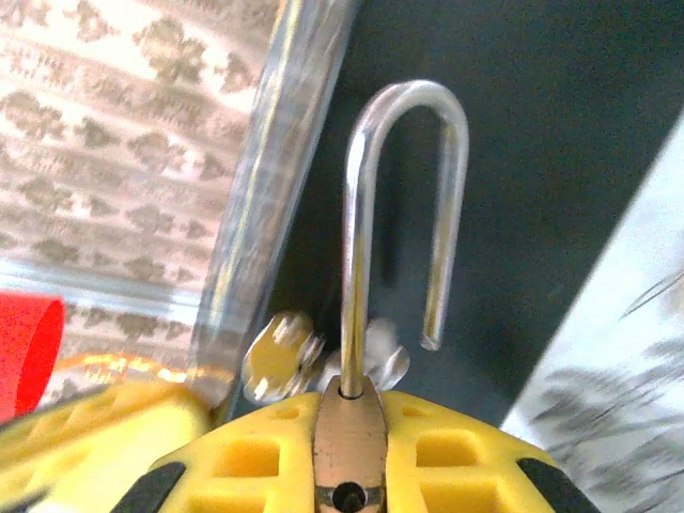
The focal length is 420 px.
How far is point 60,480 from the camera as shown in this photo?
0.095 meters

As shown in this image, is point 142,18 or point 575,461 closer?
point 575,461

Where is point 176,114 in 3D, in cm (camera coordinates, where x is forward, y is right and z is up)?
(46.4, -18.8, 15.8)

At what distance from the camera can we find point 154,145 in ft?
1.643

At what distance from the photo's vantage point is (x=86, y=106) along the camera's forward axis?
45.3cm

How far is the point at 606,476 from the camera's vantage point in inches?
3.84

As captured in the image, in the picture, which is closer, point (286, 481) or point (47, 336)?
point (286, 481)

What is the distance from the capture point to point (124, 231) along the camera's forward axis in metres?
0.639

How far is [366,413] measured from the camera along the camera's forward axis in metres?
0.076

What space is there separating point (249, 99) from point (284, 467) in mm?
445

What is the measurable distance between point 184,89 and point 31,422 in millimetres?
393

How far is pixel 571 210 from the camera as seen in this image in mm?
110

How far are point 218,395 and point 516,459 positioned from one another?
8.6cm

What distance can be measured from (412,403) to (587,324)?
0.060 meters

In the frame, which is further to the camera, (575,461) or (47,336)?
(47,336)

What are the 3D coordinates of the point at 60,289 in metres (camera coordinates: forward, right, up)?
(0.718, -0.495, -0.057)

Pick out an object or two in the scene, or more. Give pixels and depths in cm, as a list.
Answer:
- small brass-coloured metal padlock [347, 433]: 7.2 cm

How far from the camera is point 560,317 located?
11.9 centimetres
